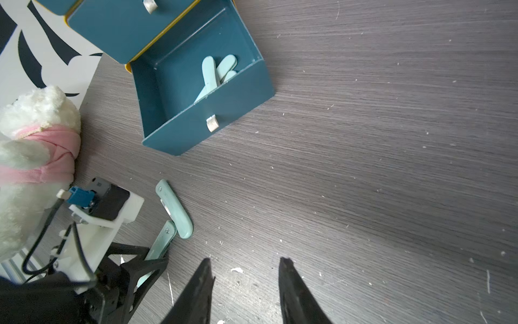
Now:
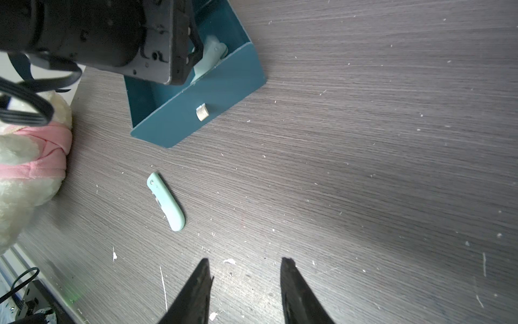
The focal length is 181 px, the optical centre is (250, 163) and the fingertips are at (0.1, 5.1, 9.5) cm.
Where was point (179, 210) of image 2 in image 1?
[187, 217]
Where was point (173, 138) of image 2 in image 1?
[182, 147]
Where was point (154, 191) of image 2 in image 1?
[163, 198]
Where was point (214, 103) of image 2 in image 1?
[224, 114]
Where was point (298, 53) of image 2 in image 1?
[307, 67]
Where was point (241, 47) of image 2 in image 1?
[253, 64]
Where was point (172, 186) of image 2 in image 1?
[180, 193]
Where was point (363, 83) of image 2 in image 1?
[370, 99]
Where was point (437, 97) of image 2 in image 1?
[442, 115]
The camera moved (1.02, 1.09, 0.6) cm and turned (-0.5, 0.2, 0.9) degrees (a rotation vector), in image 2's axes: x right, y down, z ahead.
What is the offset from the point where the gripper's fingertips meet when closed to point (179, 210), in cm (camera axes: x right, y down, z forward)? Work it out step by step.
In image 1: (187, 217)
Lens distortion: small
With the camera's turn undone = (187, 217) rotated by (0.5, -0.2, -0.9) degrees = (187, 216)
Parallax in x = 187 - 179 = 8 px, too small to triangulate
Estimated depth ~ 25.6 cm
Right of the camera ~ -10.1 cm
Down from the camera ~ 6.3 cm
From the fingertips = (right, down, depth) - fingertips = (-10.1, 6.3, 25.6) - (0.1, 5.1, 9.5) = (-10.2, 1.2, 16.1) cm
Would the fingertips close on that exact spot? no
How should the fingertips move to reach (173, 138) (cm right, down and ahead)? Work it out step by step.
In image 1: (182, 147)
Lens distortion: small
With the camera's turn undone = (182, 147) rotated by (0.5, -0.2, -0.9) degrees = (181, 146)
Parallax in x = 181 - 173 = 8 px, too small to triangulate
Estimated depth ~ 27.5 cm
Right of the camera ~ -11.7 cm
Down from the camera ~ -3.4 cm
From the fingertips = (right, down, depth) - fingertips = (-11.7, -3.4, 27.5) - (0.1, 5.1, 9.5) = (-11.8, -8.5, 18.0) cm
Would the fingertips close on that exact spot? no
